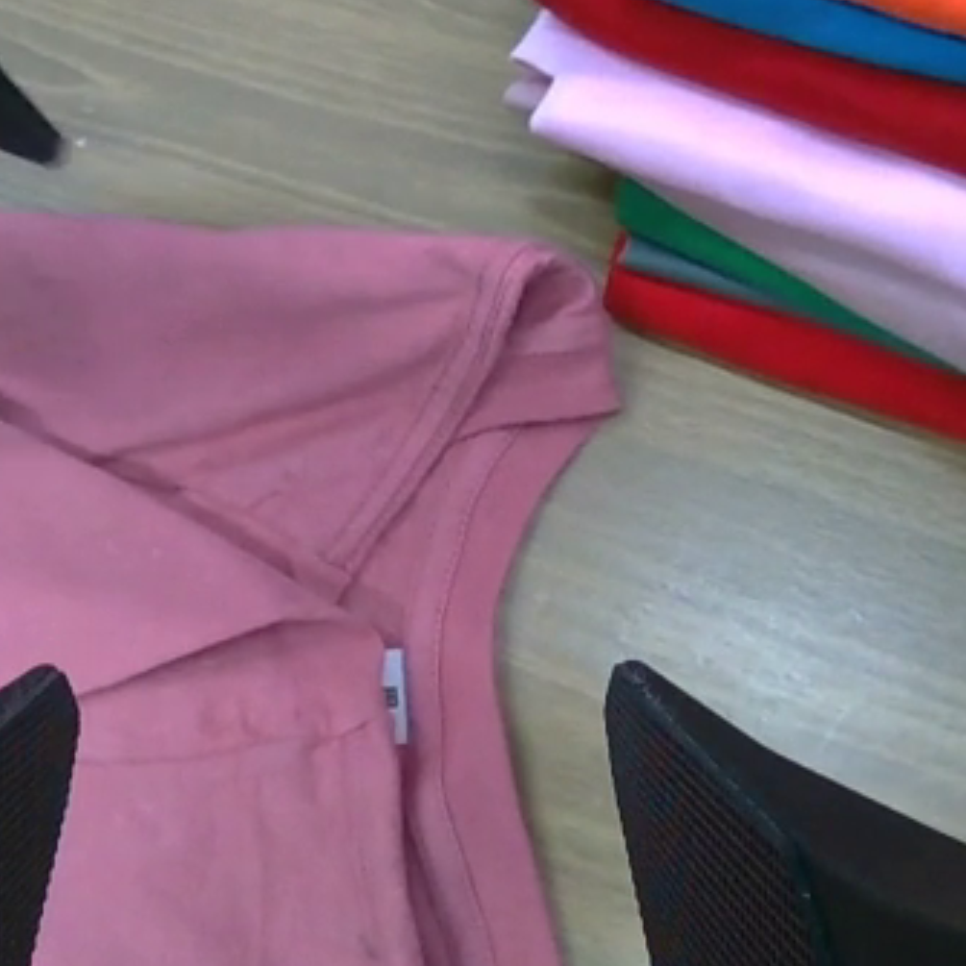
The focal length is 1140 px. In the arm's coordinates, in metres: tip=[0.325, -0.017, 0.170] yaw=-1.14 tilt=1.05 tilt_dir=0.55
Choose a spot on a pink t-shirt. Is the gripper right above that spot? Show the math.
Pink t-shirt: pixel (260, 477)
Where the gripper would land: (468, 710)
Offset right in the image ≈ -0.055 m
Offset up in the image ≈ 0.063 m
Image right, in the arm's axes = (cos(yaw), sin(yaw)) = (cos(-1.14), sin(-1.14)) = (0.418, -0.909)
Image up, in the arm's axes = (-sin(yaw), cos(yaw)) = (0.909, 0.418)
Move = offset right × image right + offset up × image up = -0.055 × (0.418, -0.909) + 0.063 × (0.909, 0.418) = (0.034, 0.076) m
New position = tip + move = (0.325, -0.017) + (0.034, 0.076) = (0.359, 0.059) m
Length of the move = √(0.034² + 0.076²) = 0.083 m
Lined up (within 0.02 m)? 0.083 ≥ 0.02, so no
